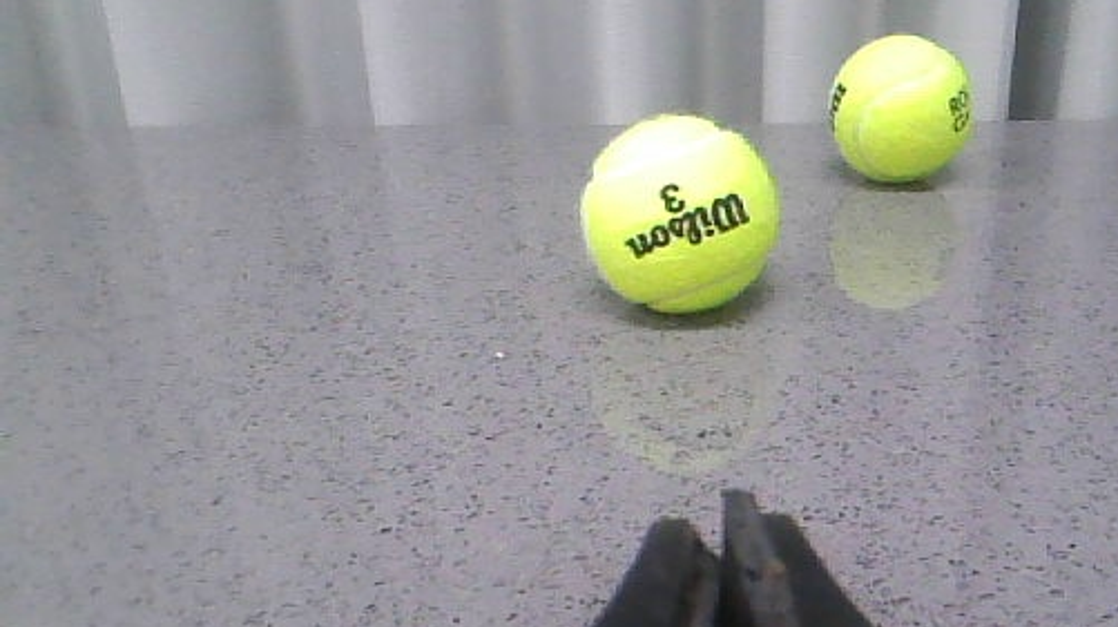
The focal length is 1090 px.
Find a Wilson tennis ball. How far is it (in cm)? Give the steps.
Position in the image: (900, 99)
Edge pixels: (894, 34), (904, 181)
Size in the image = sqrt((904 - 894)**2 + (181 - 34)**2) = 147 px
Real size ~ 6.8 cm
Depth = focal length * real size / size in the image = 1090 * 6.8 / 147 = 50.4 cm
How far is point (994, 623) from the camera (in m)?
0.237
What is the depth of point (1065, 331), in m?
0.372
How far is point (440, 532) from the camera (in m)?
0.274
